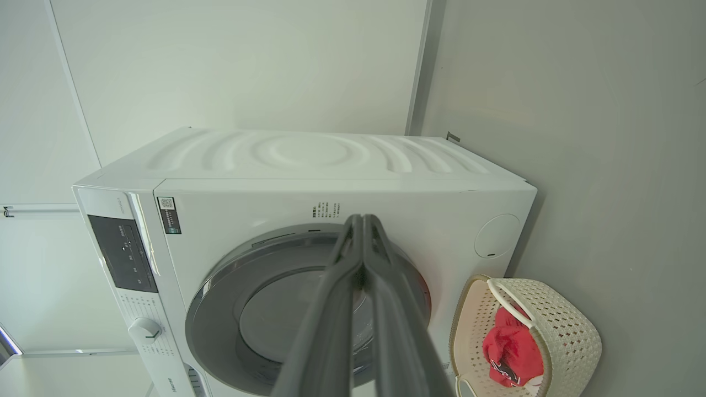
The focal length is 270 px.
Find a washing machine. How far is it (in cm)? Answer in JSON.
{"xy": [217, 210], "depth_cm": 42.2}
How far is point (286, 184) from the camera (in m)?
0.441
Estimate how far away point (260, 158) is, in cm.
54.8
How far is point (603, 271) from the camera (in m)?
0.422
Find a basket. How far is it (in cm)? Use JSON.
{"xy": [562, 331], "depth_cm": 40.3}
